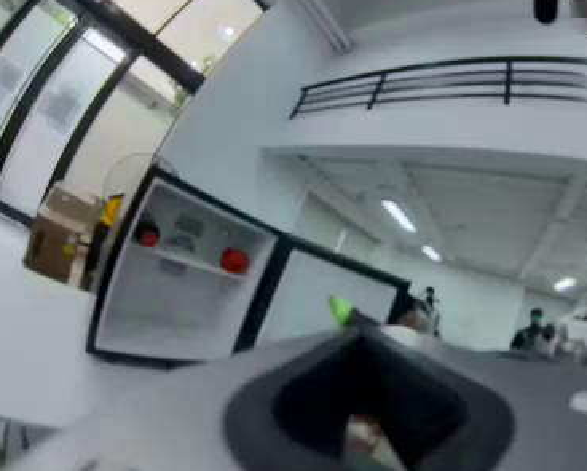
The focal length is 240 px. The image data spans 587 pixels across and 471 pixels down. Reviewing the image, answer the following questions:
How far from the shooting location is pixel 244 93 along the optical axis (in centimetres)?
318.6

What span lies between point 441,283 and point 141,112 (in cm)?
681.5

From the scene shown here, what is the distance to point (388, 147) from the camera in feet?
6.591

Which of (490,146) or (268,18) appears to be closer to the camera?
(490,146)

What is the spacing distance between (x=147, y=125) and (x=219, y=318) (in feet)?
10.166

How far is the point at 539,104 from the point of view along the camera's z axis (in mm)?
1181

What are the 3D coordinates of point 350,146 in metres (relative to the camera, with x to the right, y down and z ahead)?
(0.563, -0.931, 2.335)

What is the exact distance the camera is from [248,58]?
3055 mm

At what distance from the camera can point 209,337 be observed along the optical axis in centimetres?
80.9

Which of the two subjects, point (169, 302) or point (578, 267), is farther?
point (578, 267)

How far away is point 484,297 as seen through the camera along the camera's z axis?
14.848 ft

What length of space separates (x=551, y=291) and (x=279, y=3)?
804.2 centimetres

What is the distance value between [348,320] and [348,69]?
13.416 feet

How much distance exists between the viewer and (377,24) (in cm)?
289.1

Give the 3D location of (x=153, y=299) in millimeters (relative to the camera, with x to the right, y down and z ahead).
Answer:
(-447, 204, 752)

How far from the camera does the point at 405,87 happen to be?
2266 mm

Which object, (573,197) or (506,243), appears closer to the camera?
(573,197)
